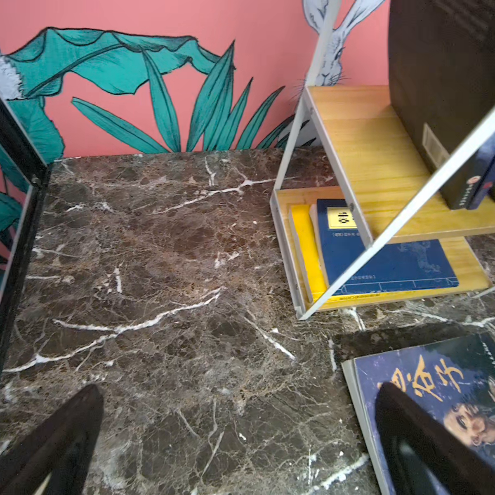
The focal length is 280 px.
Input: For someone facing the lens head-on, which arm, left or right, could reach the black book seen at (457, 43) without crossing their body?
a) right
b) left
Output: b) left
Input: If the centre marker had to be moved to sit on the black book seen at (457, 43), should the marker go left or right?
a) right
b) left
Output: a) right
Input: Starting a slow downward pan at the top of the picture, which would a viewer see before the other: the black book seen at (457, 43) or the blue book seen at (410, 265)?
a) the blue book
b) the black book
Output: b) the black book
